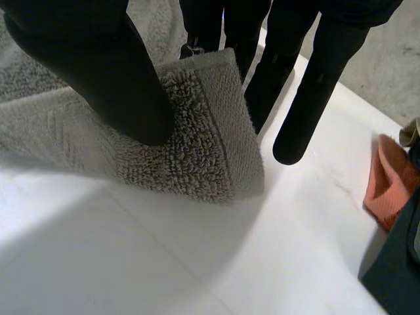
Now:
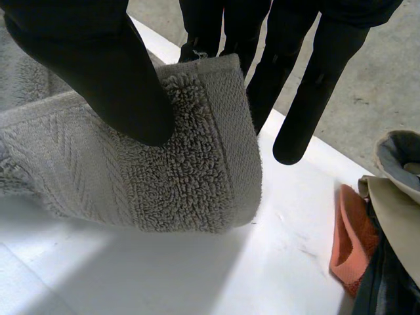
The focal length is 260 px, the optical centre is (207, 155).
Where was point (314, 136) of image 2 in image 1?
[351, 92]
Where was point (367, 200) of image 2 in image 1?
[408, 149]
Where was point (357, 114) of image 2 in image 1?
[405, 67]
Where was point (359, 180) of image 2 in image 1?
[401, 130]
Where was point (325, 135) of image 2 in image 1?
[364, 91]
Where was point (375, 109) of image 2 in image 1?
out of view
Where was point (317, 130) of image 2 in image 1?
[355, 85]
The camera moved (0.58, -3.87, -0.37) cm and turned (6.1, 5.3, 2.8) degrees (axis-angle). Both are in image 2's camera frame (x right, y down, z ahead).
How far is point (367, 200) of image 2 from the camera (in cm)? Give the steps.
In image 1: (408, 149)
Lens distortion: small
Corrected for the turn = (408, 149) rotated by (-6.1, -5.3, -2.8) degrees = (372, 168)
Parallax in y = 168 - 200 = -32 px
Pixels from centre = 168 - 155 = 13 px
Depth = (focal length * move down - pixels from centre * move ahead) / parallax = (260 * (-3.87) - 13 * (-0.37)) / (-32) = (-1006.2 - (-4.81)) / (-32) = -1001.39 / (-32) = 31.3 cm
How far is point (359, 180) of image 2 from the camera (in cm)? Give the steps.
In image 1: (401, 130)
Lens distortion: small
Corrected for the turn = (401, 130) rotated by (-6.1, -5.3, -2.8) degrees = (364, 150)
Parallax in y = 150 - 180 = -30 px
Pixels from centre = 150 - 155 = -5 px
Depth = (focal length * move down - pixels from centre * move ahead) / parallax = (260 * (-3.87) - (-5) * (-0.37)) / (-30) = (-1006.2 - 1.85) / (-30) = -1008.05 / (-30) = 33.6 cm
